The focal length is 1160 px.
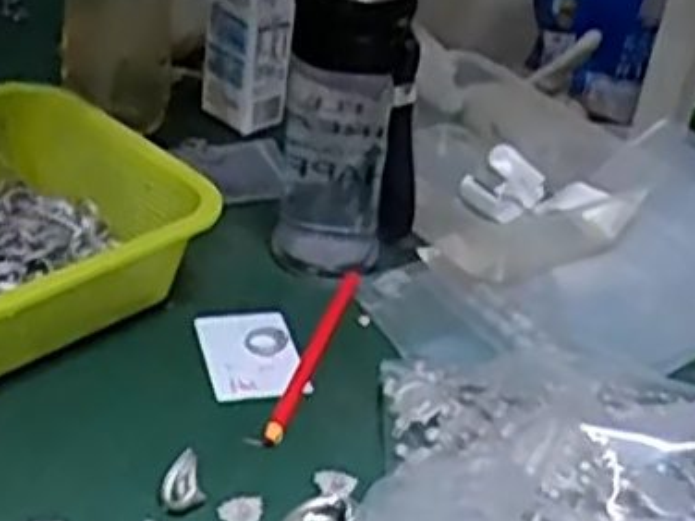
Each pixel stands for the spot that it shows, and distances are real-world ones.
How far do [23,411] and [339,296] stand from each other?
0.676ft

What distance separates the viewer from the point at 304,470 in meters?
0.57

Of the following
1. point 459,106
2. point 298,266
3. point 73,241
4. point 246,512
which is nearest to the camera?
point 246,512

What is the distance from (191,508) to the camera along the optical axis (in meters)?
0.54

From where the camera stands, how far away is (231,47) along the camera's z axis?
2.818 feet

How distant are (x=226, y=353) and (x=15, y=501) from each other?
0.15 meters

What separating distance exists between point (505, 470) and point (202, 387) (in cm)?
17.9

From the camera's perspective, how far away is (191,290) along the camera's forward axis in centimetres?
69.3

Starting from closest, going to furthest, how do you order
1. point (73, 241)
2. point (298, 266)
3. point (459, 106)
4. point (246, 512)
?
point (246, 512) → point (73, 241) → point (298, 266) → point (459, 106)

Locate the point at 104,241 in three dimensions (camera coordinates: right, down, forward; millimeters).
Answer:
(-145, -12, 688)

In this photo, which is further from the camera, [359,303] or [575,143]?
[575,143]

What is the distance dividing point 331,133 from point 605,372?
24.0 cm

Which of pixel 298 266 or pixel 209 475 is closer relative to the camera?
pixel 209 475

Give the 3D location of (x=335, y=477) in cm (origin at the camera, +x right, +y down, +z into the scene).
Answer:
(-0.6, 10.6, 56.6)

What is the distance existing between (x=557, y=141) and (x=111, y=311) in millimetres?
348

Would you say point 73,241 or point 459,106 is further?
point 459,106

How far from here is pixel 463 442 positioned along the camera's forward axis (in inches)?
22.84

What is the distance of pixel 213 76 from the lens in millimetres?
891

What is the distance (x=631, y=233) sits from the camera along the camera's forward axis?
759 millimetres

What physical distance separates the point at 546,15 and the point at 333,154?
182.3 centimetres

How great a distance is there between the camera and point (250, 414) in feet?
1.99

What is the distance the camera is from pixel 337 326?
688 millimetres

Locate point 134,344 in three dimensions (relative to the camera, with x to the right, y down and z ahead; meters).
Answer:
(-0.121, 0.048, 0.656)
